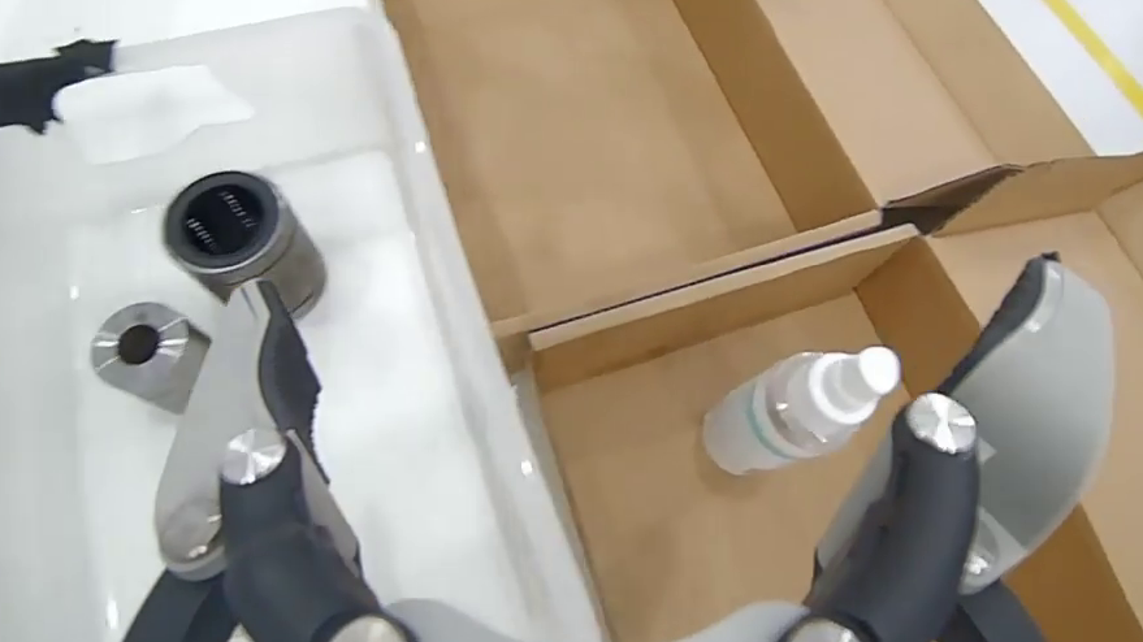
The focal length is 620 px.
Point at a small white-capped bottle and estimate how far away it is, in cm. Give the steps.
Location: (805, 406)
Edges: (786, 357), (818, 453)
Size in the image = √((818 − 786)² + (453 − 357)²) = 101 px
Physical size ≈ 3.8 cm
Depth = focal length × physical size ÷ size in the image = 620 × 3.8 ÷ 101 = 23.3 cm
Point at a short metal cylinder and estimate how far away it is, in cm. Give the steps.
Location: (226, 229)
Edges: (187, 185), (308, 307)
Size in the image = √((308 − 187)² + (307 − 185)²) = 172 px
Physical size ≈ 7.7 cm
Depth = focal length × physical size ÷ size in the image = 620 × 7.7 ÷ 172 = 27.8 cm
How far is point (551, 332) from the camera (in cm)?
26.6
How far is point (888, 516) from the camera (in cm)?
7.5
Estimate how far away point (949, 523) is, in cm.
7.3
